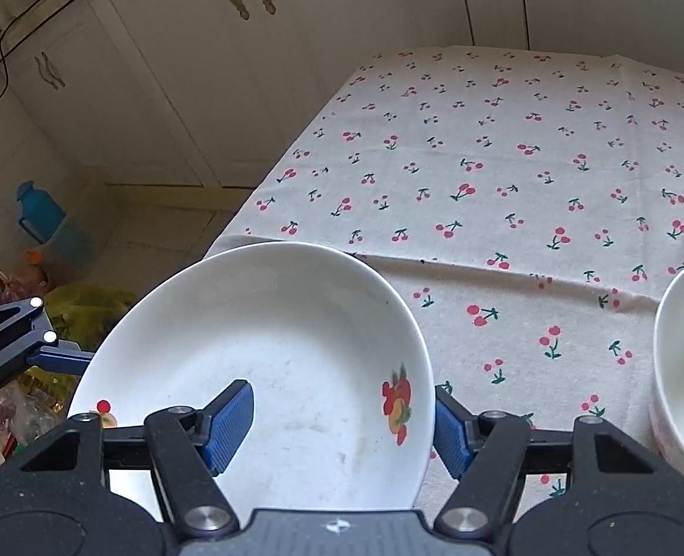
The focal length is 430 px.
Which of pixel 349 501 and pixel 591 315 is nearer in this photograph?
pixel 349 501

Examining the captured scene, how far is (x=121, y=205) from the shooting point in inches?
59.09

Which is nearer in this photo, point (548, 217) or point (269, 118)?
point (548, 217)

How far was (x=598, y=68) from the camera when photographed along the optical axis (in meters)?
0.328

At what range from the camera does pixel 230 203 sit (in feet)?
4.103

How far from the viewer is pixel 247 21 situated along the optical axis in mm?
698

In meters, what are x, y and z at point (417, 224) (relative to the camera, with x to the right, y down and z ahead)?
(0.049, -0.034, 0.280)

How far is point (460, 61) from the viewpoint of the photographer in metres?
0.390

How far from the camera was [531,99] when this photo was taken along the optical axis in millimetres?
326

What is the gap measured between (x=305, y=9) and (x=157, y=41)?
0.388 meters

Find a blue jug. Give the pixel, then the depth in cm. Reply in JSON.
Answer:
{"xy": [41, 212], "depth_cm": 125.0}

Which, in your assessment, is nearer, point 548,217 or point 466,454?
point 466,454

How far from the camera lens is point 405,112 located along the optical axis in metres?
0.359

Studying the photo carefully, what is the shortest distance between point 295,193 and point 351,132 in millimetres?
79

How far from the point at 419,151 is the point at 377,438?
0.240m

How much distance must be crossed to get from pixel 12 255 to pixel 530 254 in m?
1.692

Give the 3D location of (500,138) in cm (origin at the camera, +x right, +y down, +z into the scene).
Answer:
(12.1, -10.7, 30.7)

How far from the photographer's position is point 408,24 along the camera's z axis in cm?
59.7

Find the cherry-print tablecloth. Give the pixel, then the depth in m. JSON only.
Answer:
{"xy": [499, 170], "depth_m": 0.287}
